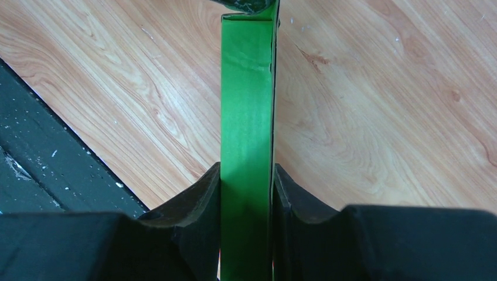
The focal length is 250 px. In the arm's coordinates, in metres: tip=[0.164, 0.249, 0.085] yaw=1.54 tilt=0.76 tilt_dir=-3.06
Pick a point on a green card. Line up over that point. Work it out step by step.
Green card: at (249, 30)
Spot straight below the gripper: (248, 150)
Gap right in the picture ~ 0.013 m
Gap up in the picture ~ 0.067 m
Picture right, in the arm's axes = (cos(yaw), sin(yaw)) = (cos(1.54), sin(1.54)) = (0.031, 1.000)
Picture up, in the arm's axes = (-sin(yaw), cos(yaw)) = (-1.000, 0.031)
Move = gap right * picture right + gap up * picture up = 0.013 * (0.031, 1.000) + 0.067 * (-1.000, 0.031) = (-0.067, 0.015) m
New position = tip + move = (0.164, 0.249) + (-0.067, 0.015) = (0.097, 0.264) m
Distance to move = sqrt((-0.067)**2 + 0.015**2) = 0.069 m
Lined up already (within 0.02 m)? 0.069 >= 0.02, so no
